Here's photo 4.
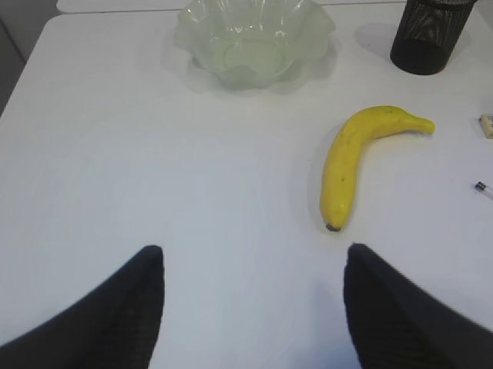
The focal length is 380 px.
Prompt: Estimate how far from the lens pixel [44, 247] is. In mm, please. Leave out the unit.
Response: 373

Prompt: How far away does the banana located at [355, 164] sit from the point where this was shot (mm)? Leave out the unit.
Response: 397

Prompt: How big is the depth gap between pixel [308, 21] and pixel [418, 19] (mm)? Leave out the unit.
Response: 80

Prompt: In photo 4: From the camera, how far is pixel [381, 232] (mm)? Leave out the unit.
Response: 383

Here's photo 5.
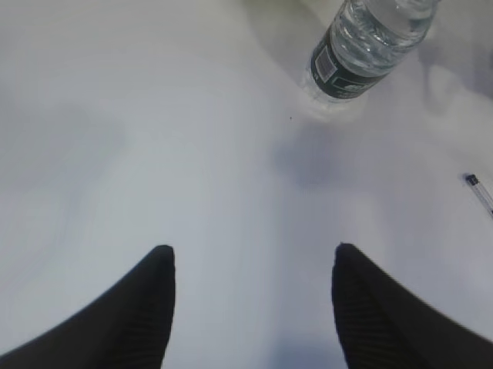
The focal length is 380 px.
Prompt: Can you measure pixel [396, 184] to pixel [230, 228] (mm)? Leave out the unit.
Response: 162

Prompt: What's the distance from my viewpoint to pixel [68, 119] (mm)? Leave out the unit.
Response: 334

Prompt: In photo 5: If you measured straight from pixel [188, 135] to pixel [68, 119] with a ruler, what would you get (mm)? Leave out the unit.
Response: 104

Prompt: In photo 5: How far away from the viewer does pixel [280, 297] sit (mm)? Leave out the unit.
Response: 335

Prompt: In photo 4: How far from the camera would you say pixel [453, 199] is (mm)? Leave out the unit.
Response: 409

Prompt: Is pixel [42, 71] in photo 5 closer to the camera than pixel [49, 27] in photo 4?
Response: yes

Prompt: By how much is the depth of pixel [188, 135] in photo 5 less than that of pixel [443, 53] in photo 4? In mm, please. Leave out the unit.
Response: 172

